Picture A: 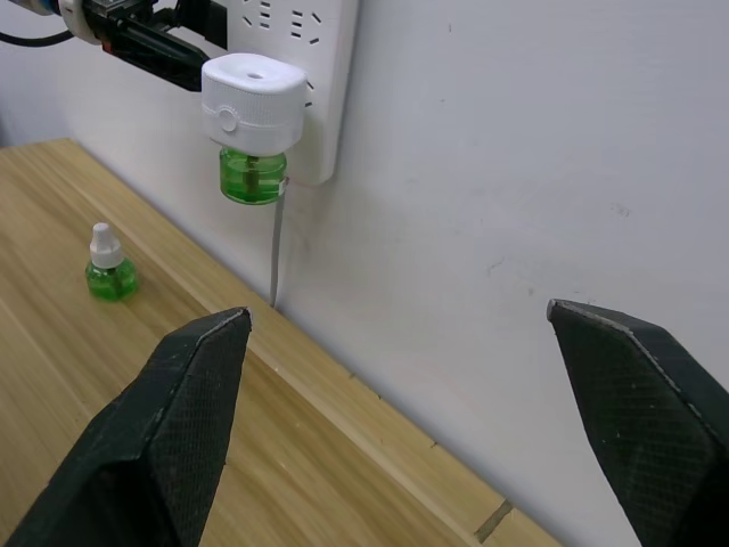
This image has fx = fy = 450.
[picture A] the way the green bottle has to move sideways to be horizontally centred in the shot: right.
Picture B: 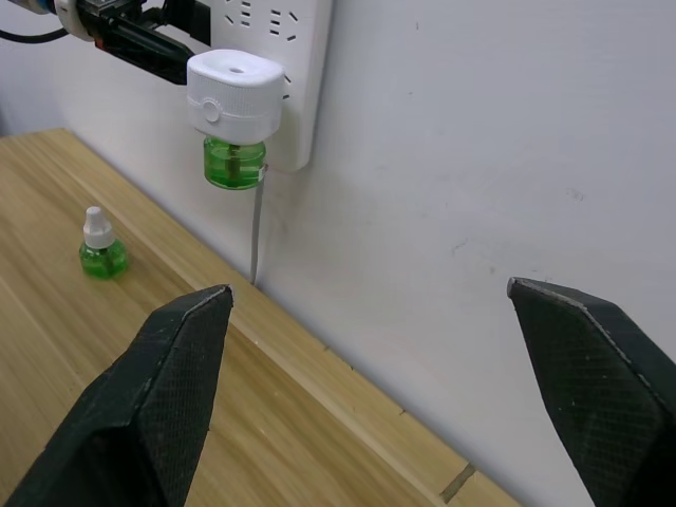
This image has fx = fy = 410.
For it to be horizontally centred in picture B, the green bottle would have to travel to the right.
